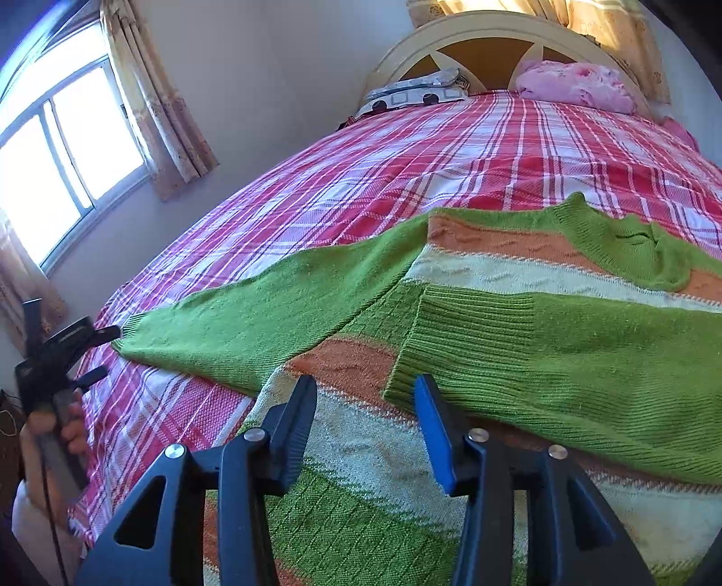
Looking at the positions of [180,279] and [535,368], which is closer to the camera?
[535,368]

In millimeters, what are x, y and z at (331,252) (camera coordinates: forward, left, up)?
(243, 28, 52)

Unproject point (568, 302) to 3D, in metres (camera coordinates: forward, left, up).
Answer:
(0.119, -0.109, 0.004)

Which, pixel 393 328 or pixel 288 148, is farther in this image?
pixel 288 148

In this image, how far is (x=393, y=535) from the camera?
0.257ft

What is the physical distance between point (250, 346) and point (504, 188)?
0.924 feet

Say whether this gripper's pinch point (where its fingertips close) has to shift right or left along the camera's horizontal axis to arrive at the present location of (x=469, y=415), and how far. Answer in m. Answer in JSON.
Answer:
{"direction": "right", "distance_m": 0.044}

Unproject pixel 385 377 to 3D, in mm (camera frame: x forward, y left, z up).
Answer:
(133, -11, -32)

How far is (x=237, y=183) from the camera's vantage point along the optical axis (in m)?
1.417

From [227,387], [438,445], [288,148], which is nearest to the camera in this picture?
[438,445]

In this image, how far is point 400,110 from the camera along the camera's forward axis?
3.407ft

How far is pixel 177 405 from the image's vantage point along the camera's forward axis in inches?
7.11

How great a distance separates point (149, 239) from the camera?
3.665 ft

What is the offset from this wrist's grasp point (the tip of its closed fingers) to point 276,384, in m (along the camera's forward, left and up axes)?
(0.013, 0.048, -0.004)

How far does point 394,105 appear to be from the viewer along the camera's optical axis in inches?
43.24

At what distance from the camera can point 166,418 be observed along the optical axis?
6.89 inches

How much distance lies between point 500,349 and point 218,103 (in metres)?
1.882

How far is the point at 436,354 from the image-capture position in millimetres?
127

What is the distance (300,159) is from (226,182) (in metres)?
0.934

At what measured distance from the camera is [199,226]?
24.16 inches

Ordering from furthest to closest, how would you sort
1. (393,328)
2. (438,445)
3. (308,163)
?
1. (308,163)
2. (393,328)
3. (438,445)

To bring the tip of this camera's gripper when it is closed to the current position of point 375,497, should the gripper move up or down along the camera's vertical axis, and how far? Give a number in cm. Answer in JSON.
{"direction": "down", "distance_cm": 3.8}

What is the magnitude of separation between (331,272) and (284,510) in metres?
0.176

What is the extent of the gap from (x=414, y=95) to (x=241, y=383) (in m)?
1.451

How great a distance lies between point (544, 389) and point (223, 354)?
20.7 cm

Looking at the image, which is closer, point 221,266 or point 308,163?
point 221,266

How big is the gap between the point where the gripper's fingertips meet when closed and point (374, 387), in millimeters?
4
